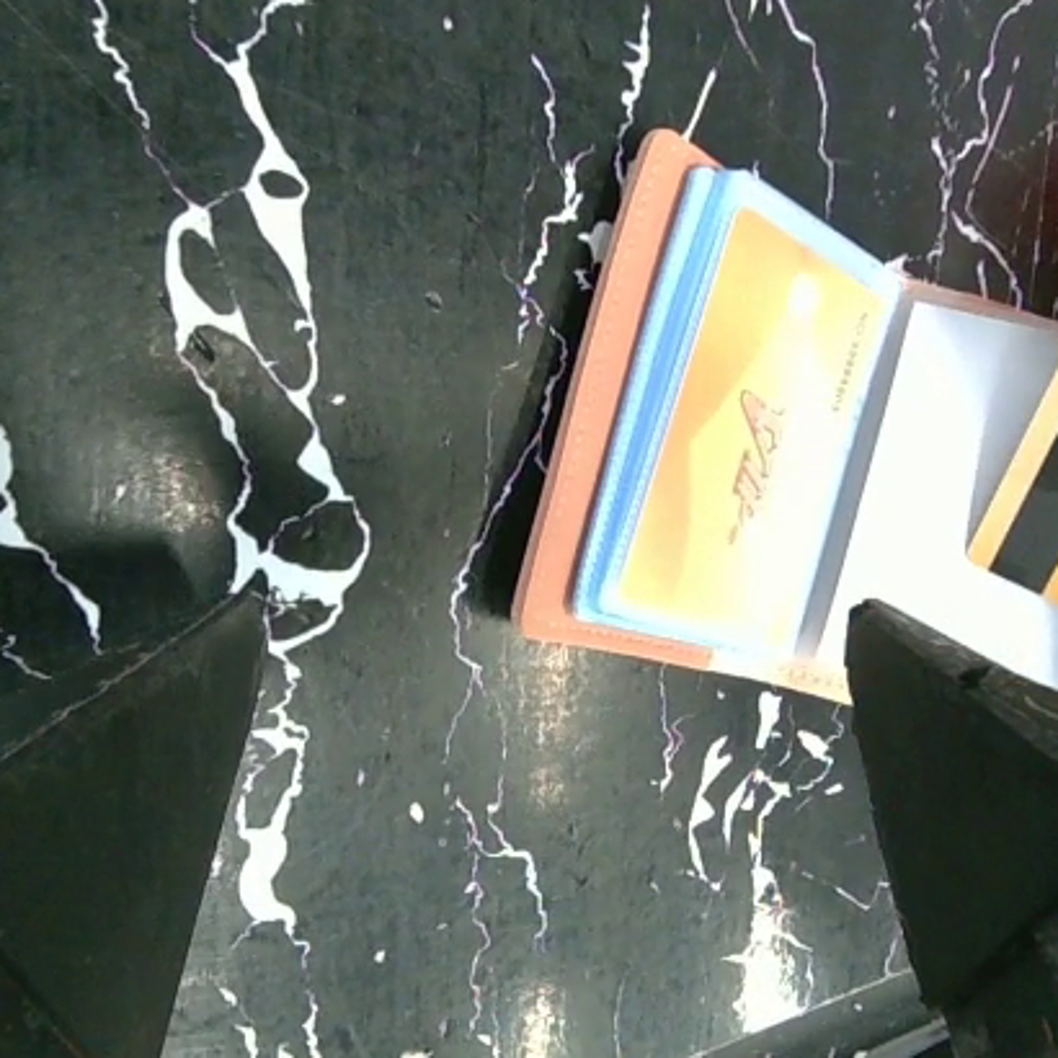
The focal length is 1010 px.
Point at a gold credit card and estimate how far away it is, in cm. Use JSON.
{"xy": [728, 532], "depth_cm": 21.7}
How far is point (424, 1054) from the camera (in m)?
0.21
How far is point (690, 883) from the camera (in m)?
0.24
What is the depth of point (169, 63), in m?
0.16
